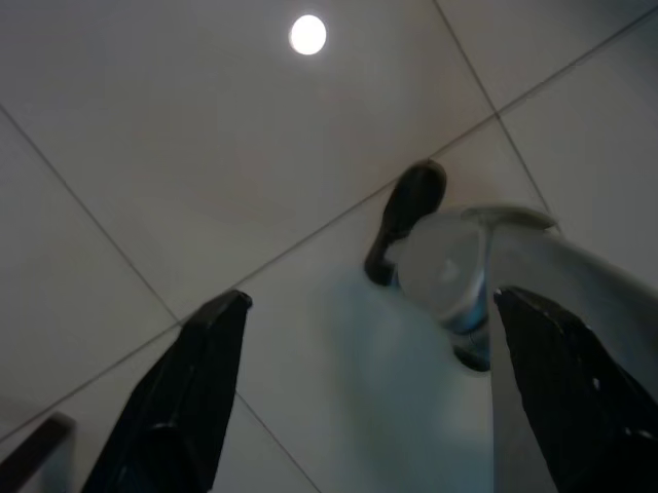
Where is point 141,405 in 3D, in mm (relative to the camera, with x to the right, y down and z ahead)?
(-33, 28, 72)

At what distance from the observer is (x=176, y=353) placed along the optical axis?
3.18 inches

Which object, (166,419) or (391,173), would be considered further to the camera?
(391,173)

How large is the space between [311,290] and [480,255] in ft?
1.332

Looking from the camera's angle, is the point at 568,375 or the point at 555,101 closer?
the point at 568,375

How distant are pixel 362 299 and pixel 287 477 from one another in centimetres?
34.1

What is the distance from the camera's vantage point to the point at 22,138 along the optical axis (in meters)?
0.577

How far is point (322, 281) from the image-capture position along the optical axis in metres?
0.641

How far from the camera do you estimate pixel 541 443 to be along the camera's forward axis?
0.088m

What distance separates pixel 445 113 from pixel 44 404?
0.749 meters

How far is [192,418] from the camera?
75mm

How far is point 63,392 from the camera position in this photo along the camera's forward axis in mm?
651

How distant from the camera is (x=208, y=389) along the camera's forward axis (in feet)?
0.270

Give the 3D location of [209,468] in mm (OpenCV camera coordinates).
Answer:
(-24, 43, 80)

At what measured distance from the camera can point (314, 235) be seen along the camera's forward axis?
622 mm

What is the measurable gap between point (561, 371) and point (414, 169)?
0.536m
